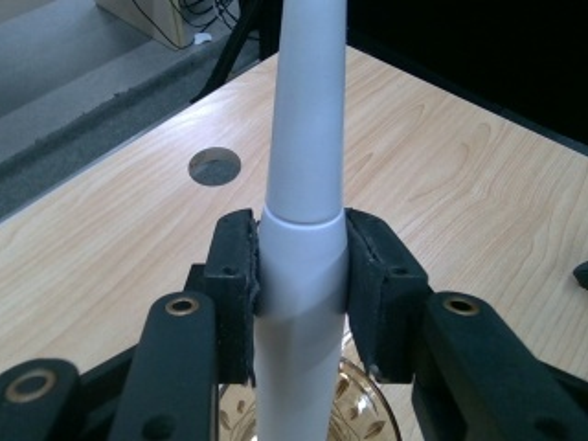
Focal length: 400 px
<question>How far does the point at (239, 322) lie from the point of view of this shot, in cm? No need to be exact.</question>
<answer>Estimated at 8 cm.</answer>
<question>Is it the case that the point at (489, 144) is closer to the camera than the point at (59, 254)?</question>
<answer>No.</answer>
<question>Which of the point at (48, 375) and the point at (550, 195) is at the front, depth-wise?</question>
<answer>It's the point at (48, 375).</answer>
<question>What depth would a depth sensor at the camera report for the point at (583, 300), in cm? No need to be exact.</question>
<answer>Looks like 31 cm.</answer>
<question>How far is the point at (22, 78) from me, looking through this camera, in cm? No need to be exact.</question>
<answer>Its depth is about 137 cm.</answer>
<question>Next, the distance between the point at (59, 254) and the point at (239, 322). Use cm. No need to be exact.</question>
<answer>Just about 29 cm.</answer>
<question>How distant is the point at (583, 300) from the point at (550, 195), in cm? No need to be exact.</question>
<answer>They're about 10 cm apart.</answer>
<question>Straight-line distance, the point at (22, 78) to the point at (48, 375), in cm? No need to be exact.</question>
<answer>Estimated: 171 cm.</answer>
